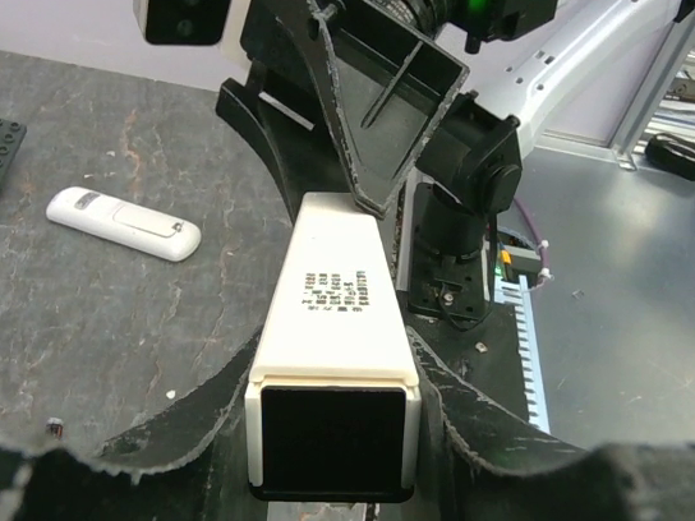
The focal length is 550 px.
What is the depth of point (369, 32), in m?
0.232
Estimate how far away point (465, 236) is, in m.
0.514
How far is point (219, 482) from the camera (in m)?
0.075
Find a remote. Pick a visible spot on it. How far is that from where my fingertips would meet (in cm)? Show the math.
Where the fingertips would meet: pixel (335, 339), depth ≈ 14.9 cm
Remote: pixel (84, 210), depth ≈ 50.0 cm
Ahead = object depth - fingertip depth = 50.0 - 14.9 = 35.1 cm
Right of the fingertips ≈ -23.4 cm
Down from the fingertips ≈ -7.2 cm
Distance = √(ahead² + right² + down²) = √(35.1² + (-23.4)² + (-7.2)²) = 42.8 cm
